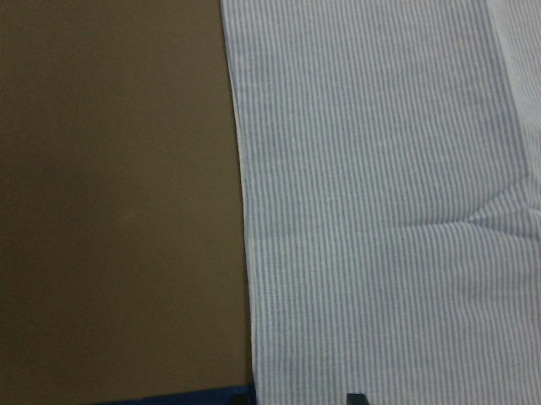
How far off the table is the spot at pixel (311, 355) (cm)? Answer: 0.0
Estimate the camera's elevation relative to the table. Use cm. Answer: 16.8
